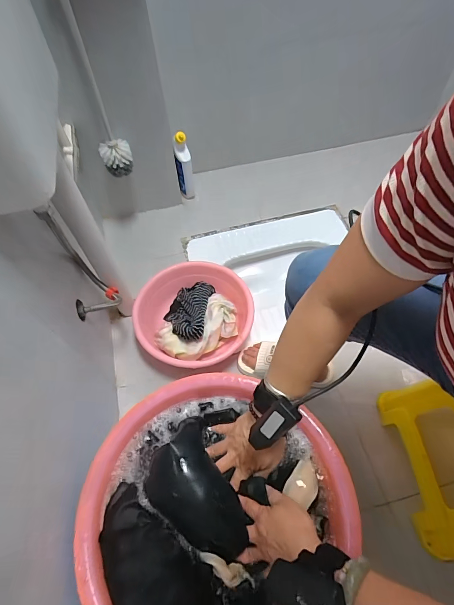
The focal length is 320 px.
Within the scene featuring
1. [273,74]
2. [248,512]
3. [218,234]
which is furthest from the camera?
[218,234]

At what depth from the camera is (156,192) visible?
1084 mm

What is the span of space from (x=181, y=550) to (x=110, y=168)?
868 mm

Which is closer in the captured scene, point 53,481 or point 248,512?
point 248,512

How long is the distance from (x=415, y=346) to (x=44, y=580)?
0.697 m

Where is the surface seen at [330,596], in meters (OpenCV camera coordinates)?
(0.089, 0.253, 0.276)

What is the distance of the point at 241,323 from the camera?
34.35 inches

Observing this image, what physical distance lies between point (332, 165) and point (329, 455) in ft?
3.843

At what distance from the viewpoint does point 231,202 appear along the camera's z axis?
1253 mm

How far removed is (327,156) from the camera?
4.164ft

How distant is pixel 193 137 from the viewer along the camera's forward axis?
1043 millimetres

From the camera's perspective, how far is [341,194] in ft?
4.477

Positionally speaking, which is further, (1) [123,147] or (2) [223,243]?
(2) [223,243]

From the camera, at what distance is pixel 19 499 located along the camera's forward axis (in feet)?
2.003

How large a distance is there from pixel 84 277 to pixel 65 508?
0.481 metres

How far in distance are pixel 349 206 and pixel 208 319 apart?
0.933 m

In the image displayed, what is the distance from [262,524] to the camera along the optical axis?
401 millimetres

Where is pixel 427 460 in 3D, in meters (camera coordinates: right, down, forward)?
(0.384, 0.304, 0.619)

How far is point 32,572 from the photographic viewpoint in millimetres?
538

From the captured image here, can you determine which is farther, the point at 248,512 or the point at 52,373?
the point at 52,373

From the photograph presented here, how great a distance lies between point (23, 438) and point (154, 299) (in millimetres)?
451

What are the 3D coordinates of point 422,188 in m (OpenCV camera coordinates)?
(0.138, -0.081, 0.231)

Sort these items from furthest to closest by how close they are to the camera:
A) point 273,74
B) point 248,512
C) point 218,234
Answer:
point 218,234, point 273,74, point 248,512
